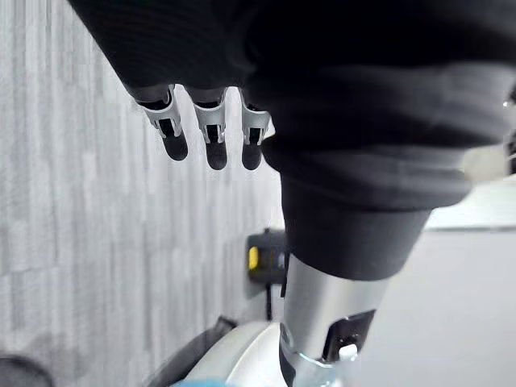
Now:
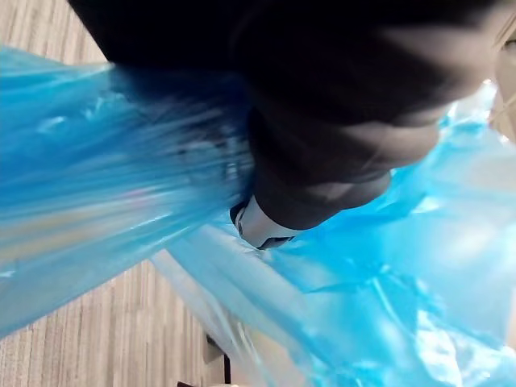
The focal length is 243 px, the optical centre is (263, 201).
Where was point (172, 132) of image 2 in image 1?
out of view
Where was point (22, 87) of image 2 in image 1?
out of view
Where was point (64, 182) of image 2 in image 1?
out of view
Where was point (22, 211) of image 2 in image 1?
out of view
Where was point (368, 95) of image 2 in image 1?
on the gripper
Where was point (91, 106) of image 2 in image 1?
out of view
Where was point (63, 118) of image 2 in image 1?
out of view
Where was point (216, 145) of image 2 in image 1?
out of view
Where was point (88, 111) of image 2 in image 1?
out of view
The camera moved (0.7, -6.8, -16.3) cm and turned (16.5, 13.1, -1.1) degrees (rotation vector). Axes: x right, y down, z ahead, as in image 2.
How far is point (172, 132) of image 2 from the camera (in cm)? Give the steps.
Match in image 1: out of view, so can't triangulate
Depth by eye ≈ 8.3 cm
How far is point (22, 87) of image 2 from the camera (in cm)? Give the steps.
Match in image 1: out of view, so can't triangulate
Depth by eye ≈ 6.3 cm
